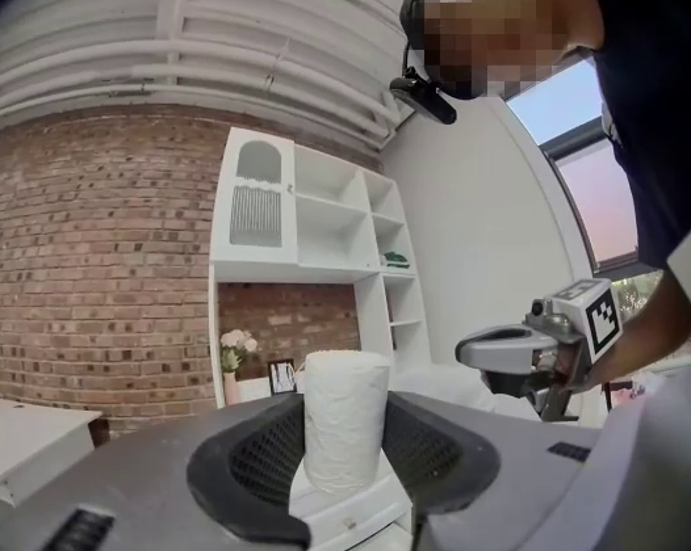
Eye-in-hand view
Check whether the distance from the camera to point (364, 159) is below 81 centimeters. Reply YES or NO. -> NO
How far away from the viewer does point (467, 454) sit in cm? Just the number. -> 4.3
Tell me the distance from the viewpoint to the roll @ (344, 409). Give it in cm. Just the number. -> 8.4
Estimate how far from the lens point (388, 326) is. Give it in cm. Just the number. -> 91.7
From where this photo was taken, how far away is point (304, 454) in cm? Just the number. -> 9.0
